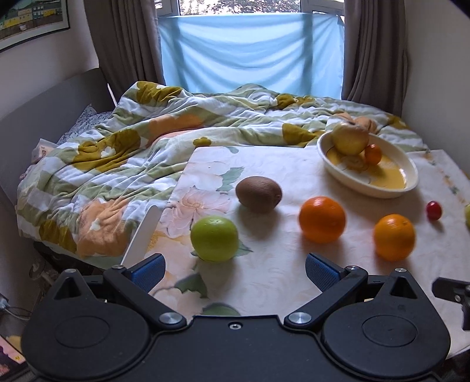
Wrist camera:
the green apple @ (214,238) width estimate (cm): 4.9
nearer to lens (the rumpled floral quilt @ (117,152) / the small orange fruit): small orange fruit
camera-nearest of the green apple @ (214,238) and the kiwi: green apple
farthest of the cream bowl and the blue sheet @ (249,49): blue sheet
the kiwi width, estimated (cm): 5.5
